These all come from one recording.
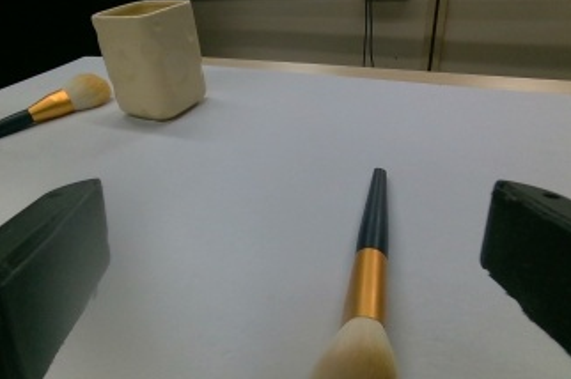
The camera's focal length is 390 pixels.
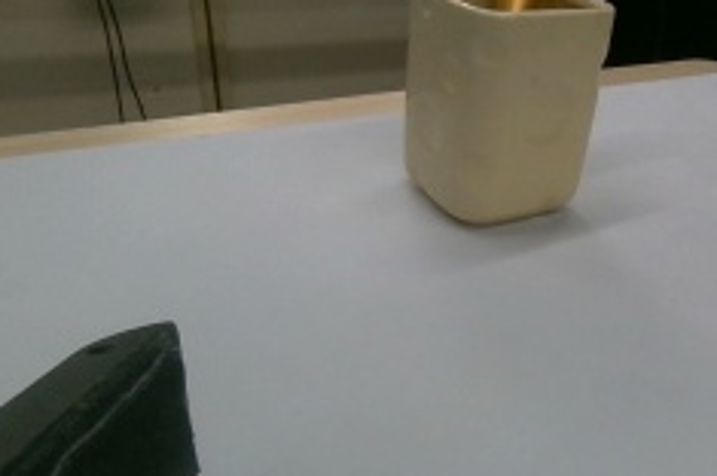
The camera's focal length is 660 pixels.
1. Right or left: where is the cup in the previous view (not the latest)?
left
